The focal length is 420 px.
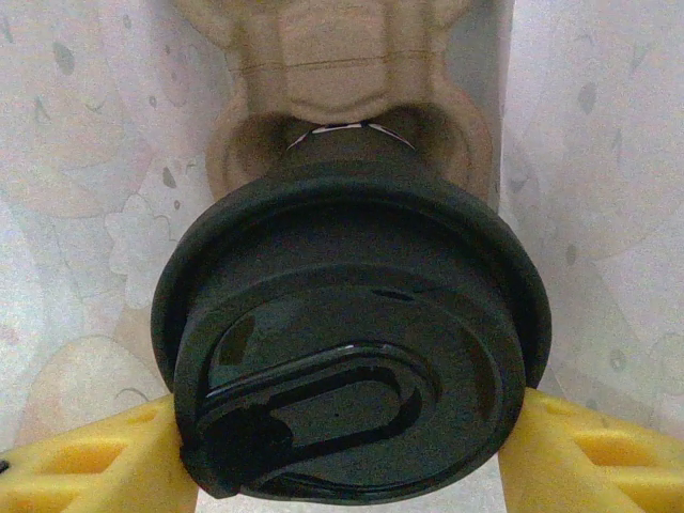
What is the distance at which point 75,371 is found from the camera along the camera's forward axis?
11.4 cm

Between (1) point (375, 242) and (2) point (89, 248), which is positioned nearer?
(1) point (375, 242)

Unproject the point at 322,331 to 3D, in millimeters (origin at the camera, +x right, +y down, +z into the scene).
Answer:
(-4, 13, 72)

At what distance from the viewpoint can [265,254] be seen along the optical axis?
72mm

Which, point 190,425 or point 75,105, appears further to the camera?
point 75,105

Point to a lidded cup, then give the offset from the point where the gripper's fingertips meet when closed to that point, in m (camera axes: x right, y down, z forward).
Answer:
[352,353], offset (0.000, -0.019, -0.021)

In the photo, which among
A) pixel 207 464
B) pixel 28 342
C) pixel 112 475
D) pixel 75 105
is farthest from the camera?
pixel 75 105

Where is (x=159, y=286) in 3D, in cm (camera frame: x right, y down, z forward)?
(-3.7, 0.6, 8.3)

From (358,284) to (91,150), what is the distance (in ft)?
0.359

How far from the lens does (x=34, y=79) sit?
11.3 centimetres

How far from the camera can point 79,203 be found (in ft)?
0.408

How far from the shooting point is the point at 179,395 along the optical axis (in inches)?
3.09

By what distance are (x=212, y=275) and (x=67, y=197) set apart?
74 mm

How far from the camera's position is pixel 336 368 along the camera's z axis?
0.243ft

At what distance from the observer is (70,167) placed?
12.2cm

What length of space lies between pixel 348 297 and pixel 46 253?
9.2cm

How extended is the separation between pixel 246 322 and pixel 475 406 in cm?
4.6

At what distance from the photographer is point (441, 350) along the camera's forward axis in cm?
7.4
